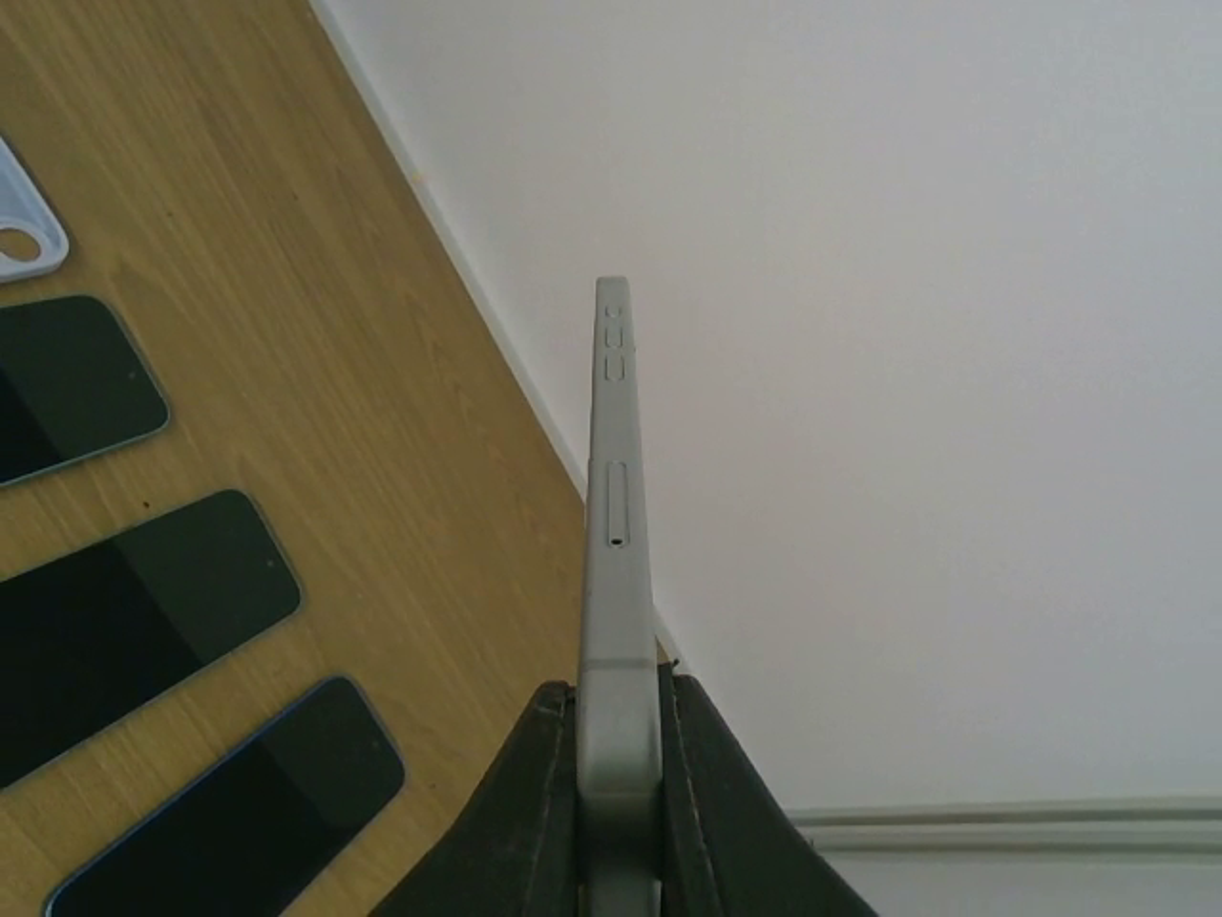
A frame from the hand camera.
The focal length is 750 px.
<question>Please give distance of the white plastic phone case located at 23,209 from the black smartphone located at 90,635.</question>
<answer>They're about 0.193m apart.</answer>
